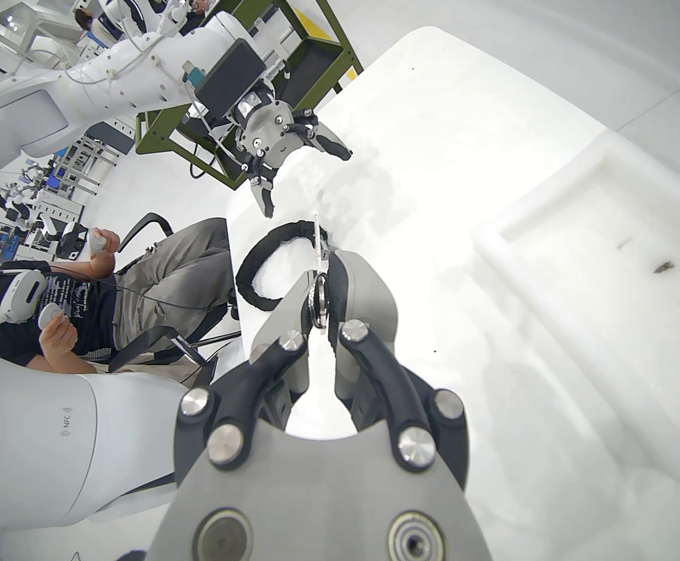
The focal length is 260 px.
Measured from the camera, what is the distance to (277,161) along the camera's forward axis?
0.332m

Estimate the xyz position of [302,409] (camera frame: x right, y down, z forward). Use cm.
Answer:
(-4.6, 20.3, 36.8)

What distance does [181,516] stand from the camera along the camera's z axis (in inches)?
1.86

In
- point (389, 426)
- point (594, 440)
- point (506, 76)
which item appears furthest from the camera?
point (506, 76)

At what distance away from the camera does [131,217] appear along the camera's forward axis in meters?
2.855

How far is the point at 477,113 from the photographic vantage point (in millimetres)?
355

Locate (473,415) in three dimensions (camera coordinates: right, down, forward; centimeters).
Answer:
(14.7, 15.2, 25.8)

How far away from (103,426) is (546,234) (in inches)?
24.70

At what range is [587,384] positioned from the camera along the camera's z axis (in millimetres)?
215

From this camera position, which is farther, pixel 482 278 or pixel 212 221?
pixel 212 221

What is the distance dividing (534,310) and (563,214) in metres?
0.112

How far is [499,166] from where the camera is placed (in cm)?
32.0

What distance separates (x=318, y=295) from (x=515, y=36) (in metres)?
1.593

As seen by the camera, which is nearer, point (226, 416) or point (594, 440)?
point (226, 416)

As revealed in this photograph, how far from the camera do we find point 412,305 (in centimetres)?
33.0

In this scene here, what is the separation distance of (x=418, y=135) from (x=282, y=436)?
17.78 inches

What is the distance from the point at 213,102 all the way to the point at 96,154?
225.02 inches

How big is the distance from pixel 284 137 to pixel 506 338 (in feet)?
1.138

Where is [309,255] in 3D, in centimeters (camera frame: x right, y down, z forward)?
(-4.3, -2.8, 45.0)

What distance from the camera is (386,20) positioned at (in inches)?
59.65

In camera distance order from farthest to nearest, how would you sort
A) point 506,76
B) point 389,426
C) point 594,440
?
point 506,76 > point 594,440 > point 389,426

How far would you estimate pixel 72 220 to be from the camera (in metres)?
4.265
